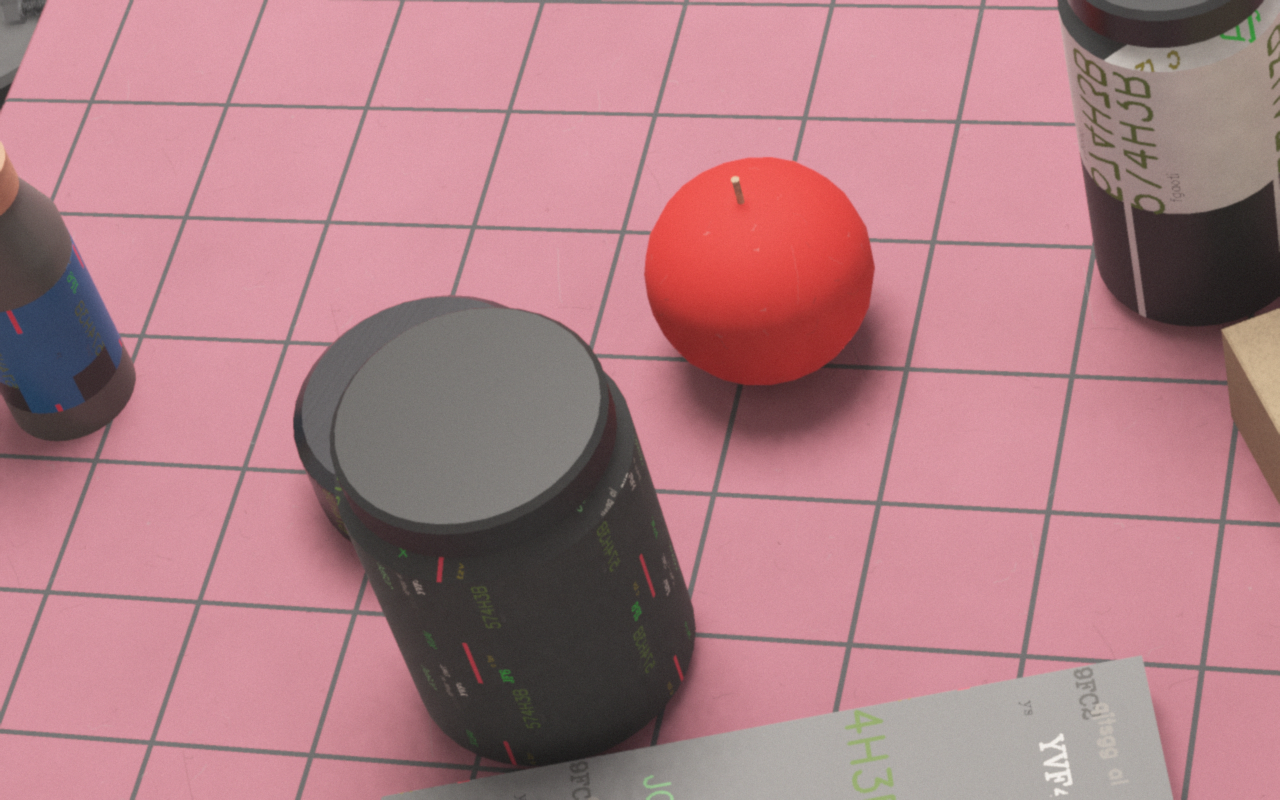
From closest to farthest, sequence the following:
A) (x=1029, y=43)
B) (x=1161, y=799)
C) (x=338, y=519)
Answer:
(x=1161, y=799), (x=338, y=519), (x=1029, y=43)

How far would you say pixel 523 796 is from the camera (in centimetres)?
101.8

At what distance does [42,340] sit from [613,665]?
0.23 meters

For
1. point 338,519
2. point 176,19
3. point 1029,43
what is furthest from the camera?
point 176,19

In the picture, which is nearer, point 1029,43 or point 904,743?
point 904,743

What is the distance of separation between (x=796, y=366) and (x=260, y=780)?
20.5 cm

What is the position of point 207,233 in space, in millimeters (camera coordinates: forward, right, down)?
(1209, -147, -56)

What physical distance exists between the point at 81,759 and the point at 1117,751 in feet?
1.04

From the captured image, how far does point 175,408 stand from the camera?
1.16 meters

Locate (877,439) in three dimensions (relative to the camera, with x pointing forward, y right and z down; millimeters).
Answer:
(1098, 73, 12)

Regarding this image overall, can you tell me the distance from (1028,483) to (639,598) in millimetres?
139

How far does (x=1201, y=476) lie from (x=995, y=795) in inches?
5.33

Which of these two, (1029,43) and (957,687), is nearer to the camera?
(957,687)

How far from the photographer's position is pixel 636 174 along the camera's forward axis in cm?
118.7

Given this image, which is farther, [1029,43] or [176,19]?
[176,19]

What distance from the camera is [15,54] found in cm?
234.5

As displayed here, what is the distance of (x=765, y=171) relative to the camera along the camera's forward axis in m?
1.09

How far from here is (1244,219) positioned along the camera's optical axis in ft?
3.47

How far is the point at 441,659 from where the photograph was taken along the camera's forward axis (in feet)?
3.30

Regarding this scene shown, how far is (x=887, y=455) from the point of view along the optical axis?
109.3 cm

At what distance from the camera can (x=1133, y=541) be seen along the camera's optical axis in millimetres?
1055

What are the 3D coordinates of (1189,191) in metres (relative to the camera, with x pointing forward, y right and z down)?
(1.044, 0.161, -0.061)

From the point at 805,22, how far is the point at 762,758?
309 mm
